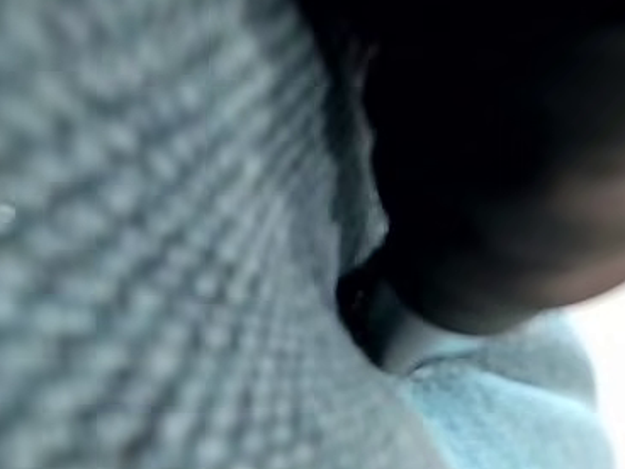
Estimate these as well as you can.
**is the spot at x=586, y=440 more distant from the lens than the spot at x=309, y=84
Yes or no?**
yes

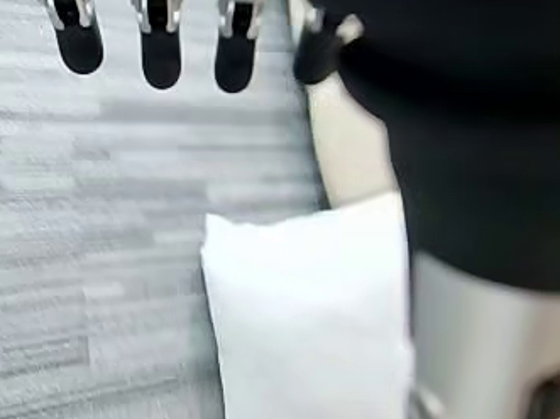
**is the spot at x=516, y=134 more distant from the lens than the spot at x=61, y=250
Yes or no?**
no

